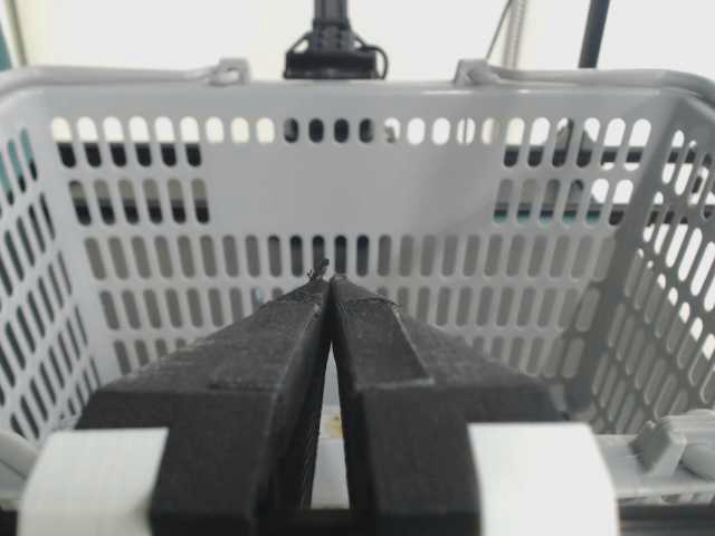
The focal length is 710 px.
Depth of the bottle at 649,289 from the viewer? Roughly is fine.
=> no bottle visible
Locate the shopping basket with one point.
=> 370,207
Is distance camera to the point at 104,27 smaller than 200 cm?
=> yes
